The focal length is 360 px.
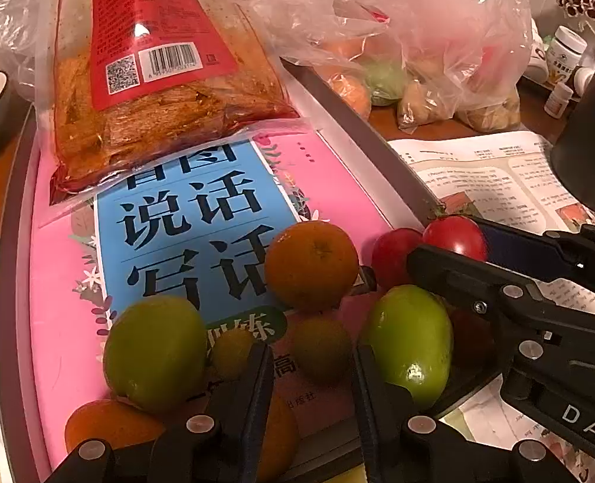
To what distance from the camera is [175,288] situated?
17.3cm

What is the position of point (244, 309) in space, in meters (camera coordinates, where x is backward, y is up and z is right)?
(-0.170, -0.032, -0.025)

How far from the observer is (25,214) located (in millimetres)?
185

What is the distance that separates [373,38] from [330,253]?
0.187m

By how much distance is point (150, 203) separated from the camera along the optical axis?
0.206m

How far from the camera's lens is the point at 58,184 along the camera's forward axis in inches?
7.81

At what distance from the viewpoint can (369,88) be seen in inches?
10.75

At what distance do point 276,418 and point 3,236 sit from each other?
17.1 cm

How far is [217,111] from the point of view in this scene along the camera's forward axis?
22.1cm

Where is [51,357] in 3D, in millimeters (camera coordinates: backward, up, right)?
(-142, -54, -122)

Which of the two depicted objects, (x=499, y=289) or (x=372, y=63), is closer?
(x=499, y=289)

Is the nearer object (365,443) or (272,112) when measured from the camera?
(365,443)

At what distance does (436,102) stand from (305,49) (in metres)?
0.123

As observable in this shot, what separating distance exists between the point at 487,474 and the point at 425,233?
10.4 centimetres

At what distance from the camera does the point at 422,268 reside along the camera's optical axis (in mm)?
136

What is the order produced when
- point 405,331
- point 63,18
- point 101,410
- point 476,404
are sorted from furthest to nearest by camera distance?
point 63,18 > point 476,404 > point 405,331 > point 101,410

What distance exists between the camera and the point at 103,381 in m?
0.140

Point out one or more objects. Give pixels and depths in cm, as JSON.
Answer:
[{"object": "small brownish fruit", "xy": [323, 349], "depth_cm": 13.9}, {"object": "tray", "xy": [6, 271], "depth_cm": 14.4}]
